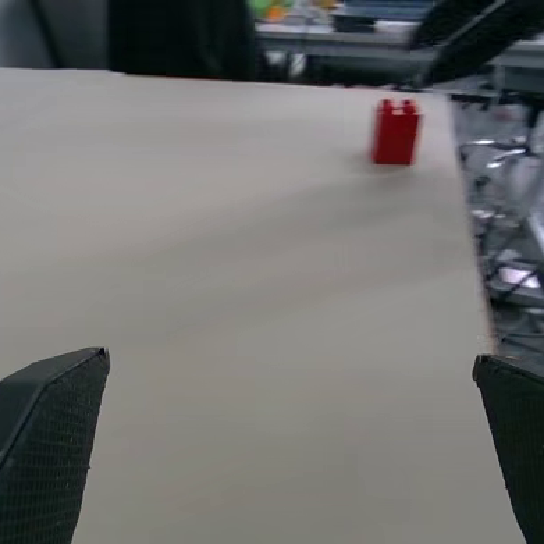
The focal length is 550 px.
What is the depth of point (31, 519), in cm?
6.7
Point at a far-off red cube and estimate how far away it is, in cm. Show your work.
Pixel: (397, 128)
Edge pixels: (392, 165), (398, 101)
Size in the image = sqrt((398 - 392)**2 + (165 - 101)**2) = 64 px
Physical size ~ 5.0 cm
Distance from the camera = focal length * physical size / size in the image = 550 * 5.0 / 64 = 43.0 cm
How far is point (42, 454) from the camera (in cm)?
7.1
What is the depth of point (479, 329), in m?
0.255
